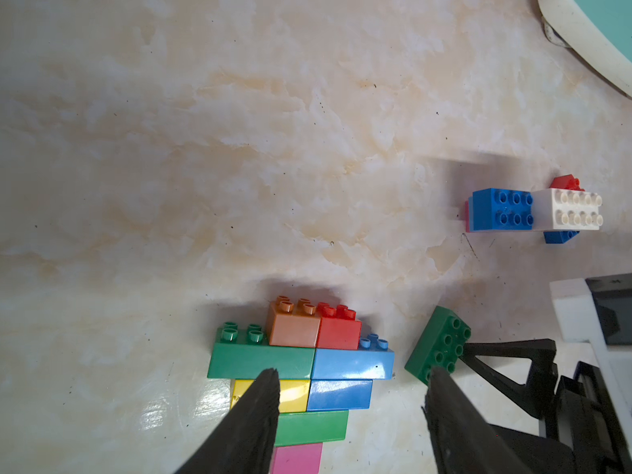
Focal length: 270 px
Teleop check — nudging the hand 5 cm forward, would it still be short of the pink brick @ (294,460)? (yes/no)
no
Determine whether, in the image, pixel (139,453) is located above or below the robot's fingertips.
below
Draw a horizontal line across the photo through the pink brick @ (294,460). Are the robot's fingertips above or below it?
above
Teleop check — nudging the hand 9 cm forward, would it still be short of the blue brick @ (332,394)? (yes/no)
no
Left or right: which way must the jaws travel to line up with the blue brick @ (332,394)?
left
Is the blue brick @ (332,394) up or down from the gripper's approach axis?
down
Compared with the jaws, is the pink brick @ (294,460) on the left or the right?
left
